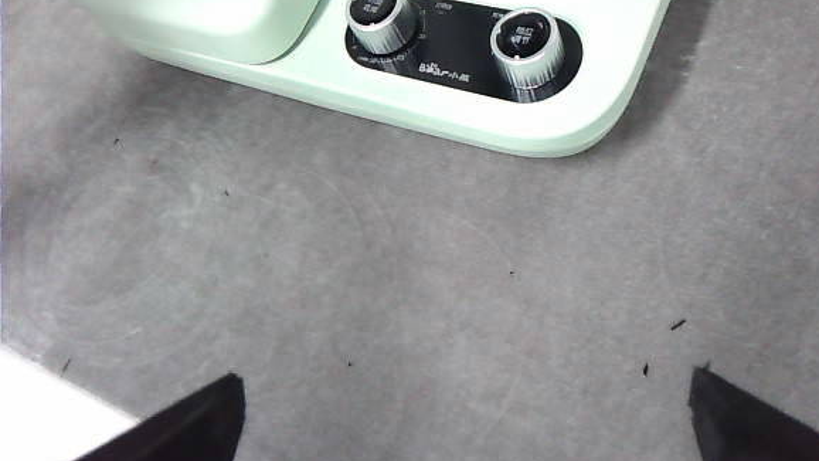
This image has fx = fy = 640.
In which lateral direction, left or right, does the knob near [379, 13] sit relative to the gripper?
Left

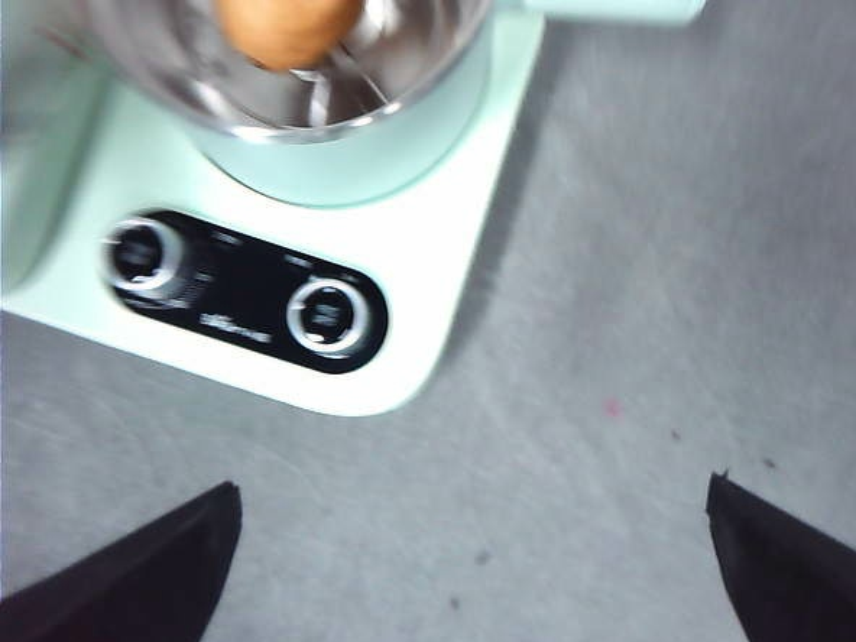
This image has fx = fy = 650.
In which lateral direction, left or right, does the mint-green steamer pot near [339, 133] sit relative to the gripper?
Left

